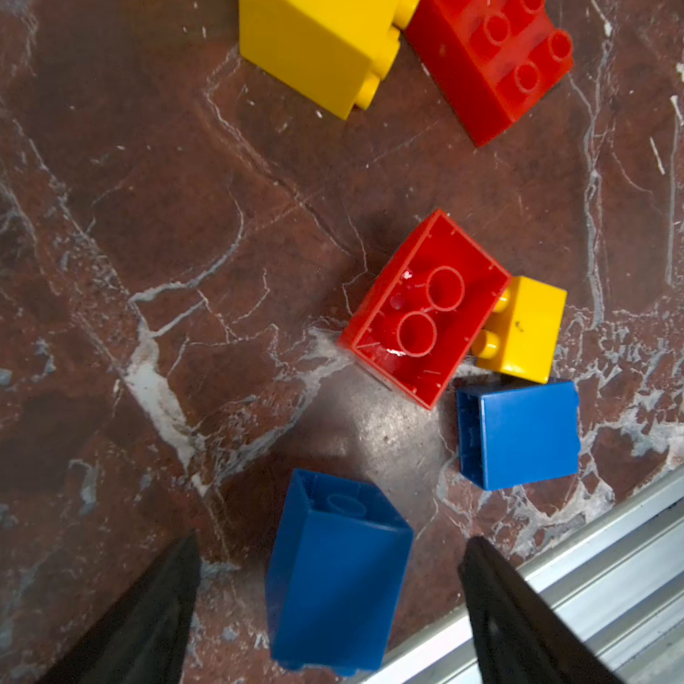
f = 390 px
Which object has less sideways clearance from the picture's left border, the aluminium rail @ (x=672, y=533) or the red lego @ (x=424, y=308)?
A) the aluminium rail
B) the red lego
B)
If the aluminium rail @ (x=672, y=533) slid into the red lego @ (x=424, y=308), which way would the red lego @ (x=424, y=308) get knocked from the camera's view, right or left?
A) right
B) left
B)
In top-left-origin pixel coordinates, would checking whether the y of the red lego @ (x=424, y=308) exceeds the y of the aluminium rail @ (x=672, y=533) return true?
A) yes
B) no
B)
